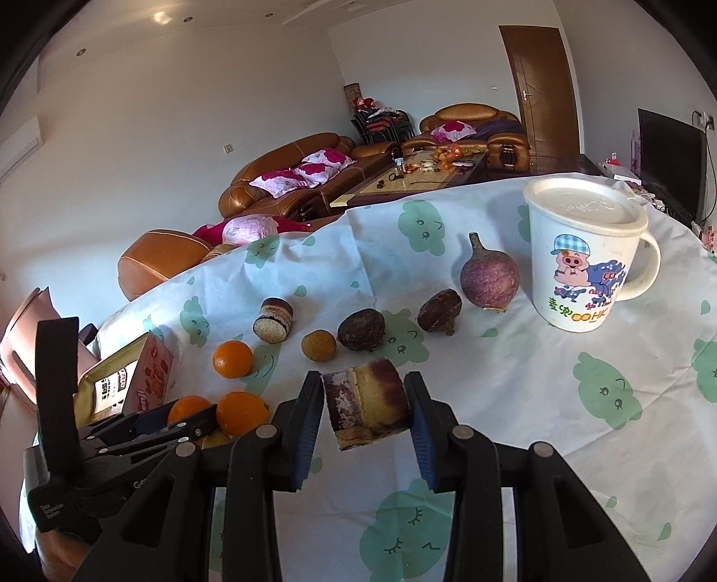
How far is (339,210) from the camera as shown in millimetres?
1624

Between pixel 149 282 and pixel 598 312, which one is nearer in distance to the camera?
pixel 598 312

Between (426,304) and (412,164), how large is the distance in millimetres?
1922

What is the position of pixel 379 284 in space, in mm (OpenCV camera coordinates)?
(18, -23, 263)

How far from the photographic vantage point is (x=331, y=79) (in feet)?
10.145

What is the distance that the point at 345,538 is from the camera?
111mm

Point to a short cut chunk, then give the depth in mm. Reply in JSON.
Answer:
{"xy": [365, 410], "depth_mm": 94}

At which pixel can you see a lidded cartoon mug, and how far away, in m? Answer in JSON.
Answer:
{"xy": [583, 260], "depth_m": 0.125}

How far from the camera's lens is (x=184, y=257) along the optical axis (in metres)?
1.036

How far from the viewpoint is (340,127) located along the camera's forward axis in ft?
11.256

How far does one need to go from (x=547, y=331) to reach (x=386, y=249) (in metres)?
0.161

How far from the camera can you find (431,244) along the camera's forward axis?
0.251m

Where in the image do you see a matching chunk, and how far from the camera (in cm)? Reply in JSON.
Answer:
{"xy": [272, 320], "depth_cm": 24.0}

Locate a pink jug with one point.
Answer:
(27, 323)

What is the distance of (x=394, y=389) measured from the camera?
9.8 cm

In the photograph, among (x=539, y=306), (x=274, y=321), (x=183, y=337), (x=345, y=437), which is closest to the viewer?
(x=345, y=437)

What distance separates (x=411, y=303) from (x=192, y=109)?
2.963 metres

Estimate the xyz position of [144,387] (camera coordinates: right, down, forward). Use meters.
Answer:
(-0.228, 0.084, 0.215)

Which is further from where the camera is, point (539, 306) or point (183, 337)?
point (183, 337)

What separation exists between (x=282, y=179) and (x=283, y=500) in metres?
2.453

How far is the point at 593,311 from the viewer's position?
145mm
